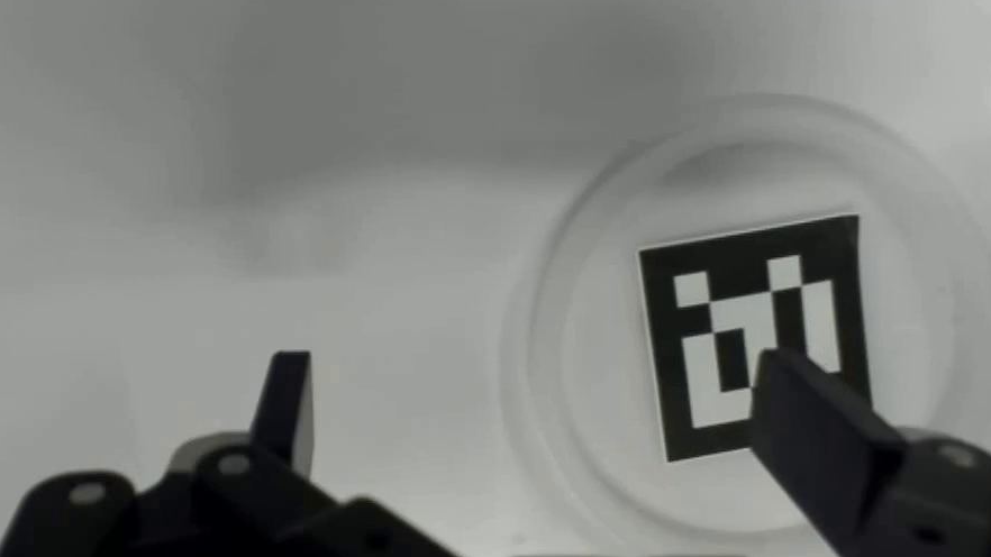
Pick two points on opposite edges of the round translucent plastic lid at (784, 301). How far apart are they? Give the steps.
Real span ≈ 12.6 cm
Opposite edges: (540, 479), (947, 183)
Span in the image = √((947 - 540)² + (479 - 183)²) = 503 px
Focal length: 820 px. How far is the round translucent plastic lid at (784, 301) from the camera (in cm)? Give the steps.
Distance = focal length × real span / span in the image = 820 × 12.6 / 503 = 20.5 cm
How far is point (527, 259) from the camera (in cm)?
20.3
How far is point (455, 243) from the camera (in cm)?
20.2
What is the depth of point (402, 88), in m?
0.197
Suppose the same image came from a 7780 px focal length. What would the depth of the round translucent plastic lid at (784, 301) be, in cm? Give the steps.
Distance = focal length × real span / span in the image = 7780 × 12.6 / 503 = 194.9 cm
